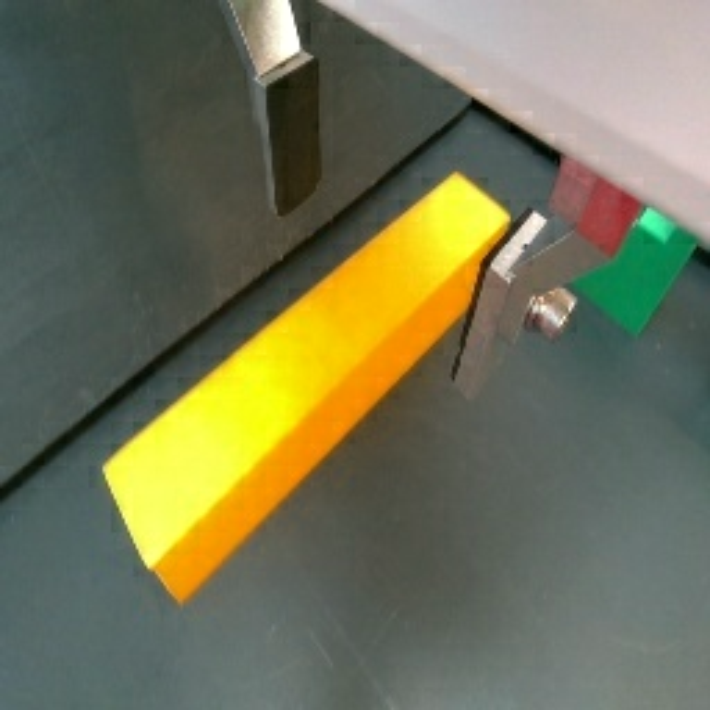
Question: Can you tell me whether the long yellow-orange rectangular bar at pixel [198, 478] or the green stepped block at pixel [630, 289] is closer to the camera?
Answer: The long yellow-orange rectangular bar, by the look of it.

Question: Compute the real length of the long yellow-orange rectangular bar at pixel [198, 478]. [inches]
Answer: My estimate is 7.7 in.

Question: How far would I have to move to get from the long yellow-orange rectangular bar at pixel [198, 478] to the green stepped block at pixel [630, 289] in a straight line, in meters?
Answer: Approximately 0.218 m.

